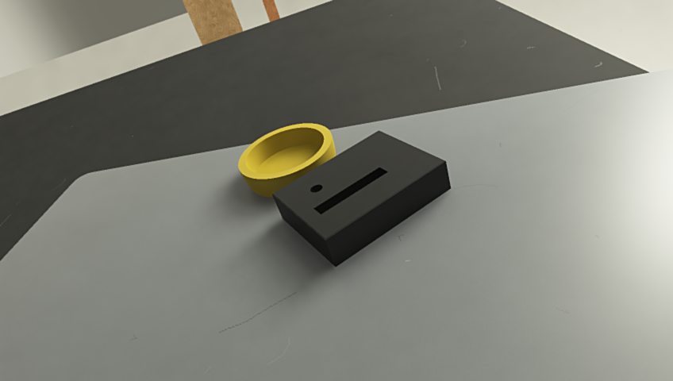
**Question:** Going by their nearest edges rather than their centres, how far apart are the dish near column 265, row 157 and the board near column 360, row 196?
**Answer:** 1.0cm

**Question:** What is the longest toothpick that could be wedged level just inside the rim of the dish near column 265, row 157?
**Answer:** 4.9cm

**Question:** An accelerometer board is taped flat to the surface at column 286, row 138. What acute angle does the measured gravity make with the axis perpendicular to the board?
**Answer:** 86 degrees

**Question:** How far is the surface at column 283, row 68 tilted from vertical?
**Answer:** 90 degrees

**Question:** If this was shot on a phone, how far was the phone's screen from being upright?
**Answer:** 34 degrees

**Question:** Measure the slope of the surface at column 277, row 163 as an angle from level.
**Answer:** 0 degrees

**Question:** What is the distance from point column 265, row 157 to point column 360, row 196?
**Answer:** 10.4cm

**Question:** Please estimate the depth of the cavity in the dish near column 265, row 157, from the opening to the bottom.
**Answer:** 1.2cm

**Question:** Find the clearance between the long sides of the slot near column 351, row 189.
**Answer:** 0.7cm

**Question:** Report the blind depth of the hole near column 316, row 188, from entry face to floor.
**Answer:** 0.3cm

